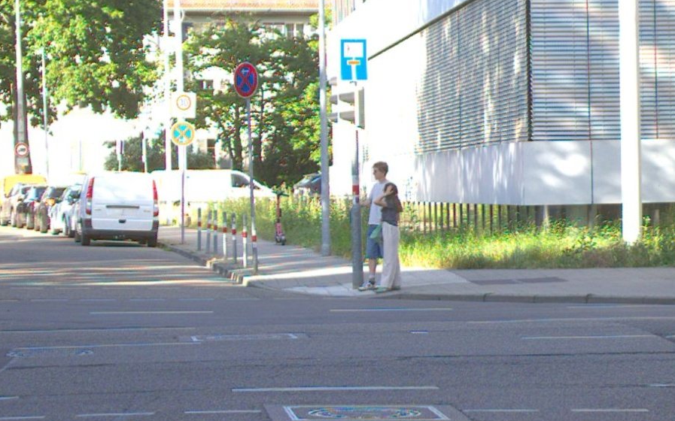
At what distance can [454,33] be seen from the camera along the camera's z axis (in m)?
62.1

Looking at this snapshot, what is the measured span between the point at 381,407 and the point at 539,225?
1269 inches

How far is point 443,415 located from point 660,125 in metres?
26.9

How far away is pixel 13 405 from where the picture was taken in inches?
704

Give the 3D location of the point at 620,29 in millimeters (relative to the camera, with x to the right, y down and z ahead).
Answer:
(5174, -3282, 47006)

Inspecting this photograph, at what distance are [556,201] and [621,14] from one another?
3610mm

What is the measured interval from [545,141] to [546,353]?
81.6ft

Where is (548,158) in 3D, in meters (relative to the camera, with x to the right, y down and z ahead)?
(3.83, -0.94, 46.72)

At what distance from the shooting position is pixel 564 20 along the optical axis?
46.9m

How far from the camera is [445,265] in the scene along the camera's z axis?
41.6 meters

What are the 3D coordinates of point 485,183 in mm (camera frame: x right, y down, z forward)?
(3180, -569, 55114)

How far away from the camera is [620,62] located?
47.0 meters

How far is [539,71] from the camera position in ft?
159

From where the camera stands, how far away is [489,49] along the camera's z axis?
55.8 meters

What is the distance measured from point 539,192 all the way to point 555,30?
3067 millimetres

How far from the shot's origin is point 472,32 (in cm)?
5890

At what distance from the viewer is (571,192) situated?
46822 mm
